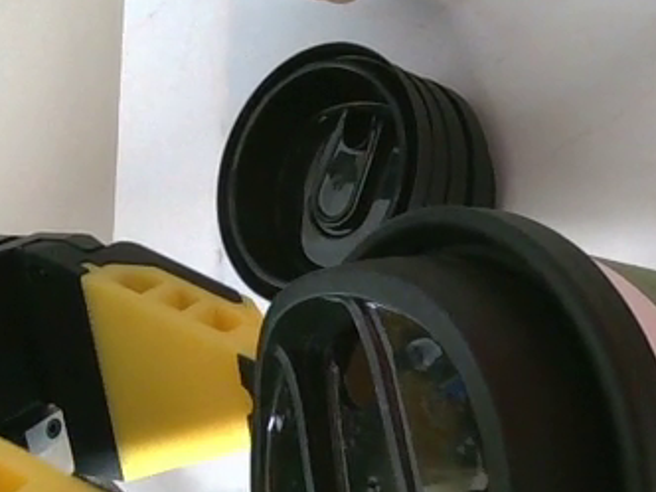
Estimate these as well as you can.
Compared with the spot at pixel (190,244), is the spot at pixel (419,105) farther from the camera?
No
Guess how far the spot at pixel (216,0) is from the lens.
48.9 centimeters
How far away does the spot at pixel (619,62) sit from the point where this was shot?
23.2 centimeters
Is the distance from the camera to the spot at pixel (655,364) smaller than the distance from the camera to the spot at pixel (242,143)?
Yes
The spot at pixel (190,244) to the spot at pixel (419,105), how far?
28.7 centimeters
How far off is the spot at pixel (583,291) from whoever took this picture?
10.3 centimeters
